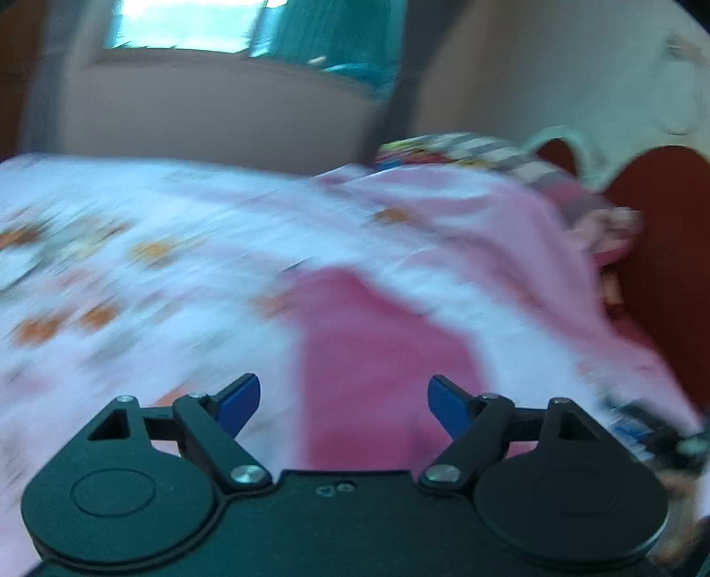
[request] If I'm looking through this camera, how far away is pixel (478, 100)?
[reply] 1.47 m
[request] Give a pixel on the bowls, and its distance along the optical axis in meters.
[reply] Bowls not found
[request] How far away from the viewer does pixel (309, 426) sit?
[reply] 0.22 m
